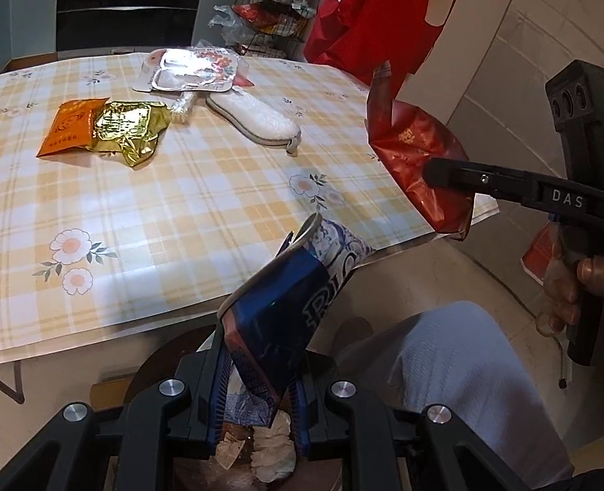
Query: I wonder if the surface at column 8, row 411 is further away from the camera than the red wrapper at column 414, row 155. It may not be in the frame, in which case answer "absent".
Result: Yes
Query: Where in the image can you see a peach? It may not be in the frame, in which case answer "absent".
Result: absent
